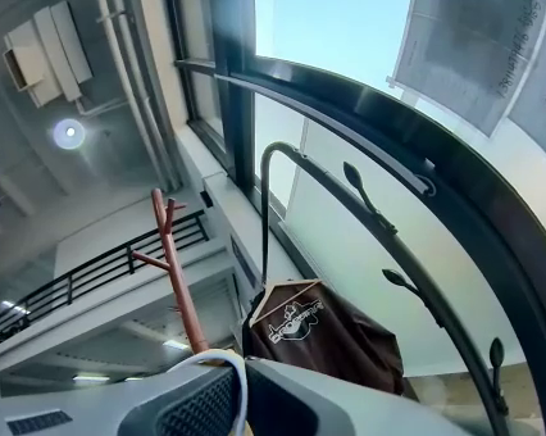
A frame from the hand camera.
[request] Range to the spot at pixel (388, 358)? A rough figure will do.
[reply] about 0.7 meters
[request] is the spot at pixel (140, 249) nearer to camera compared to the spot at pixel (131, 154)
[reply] yes
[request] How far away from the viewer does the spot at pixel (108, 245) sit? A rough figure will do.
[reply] about 2.7 meters
